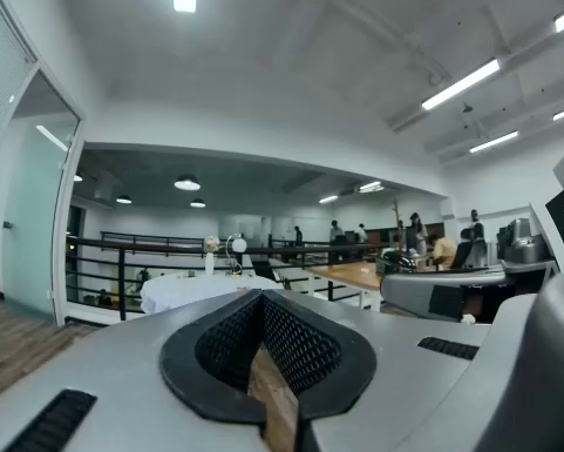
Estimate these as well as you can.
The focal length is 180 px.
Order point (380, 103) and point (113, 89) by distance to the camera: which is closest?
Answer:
point (113, 89)
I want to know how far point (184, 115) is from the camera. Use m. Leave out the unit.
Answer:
1.74
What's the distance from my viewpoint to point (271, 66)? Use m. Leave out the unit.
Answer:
2.12
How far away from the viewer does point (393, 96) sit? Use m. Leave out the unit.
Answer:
2.70
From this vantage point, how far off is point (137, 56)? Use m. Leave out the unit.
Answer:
1.26
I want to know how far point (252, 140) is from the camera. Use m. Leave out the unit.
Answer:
2.06
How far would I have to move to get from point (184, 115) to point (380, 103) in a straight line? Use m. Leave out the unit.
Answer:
3.57
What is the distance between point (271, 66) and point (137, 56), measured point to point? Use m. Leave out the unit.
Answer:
1.98
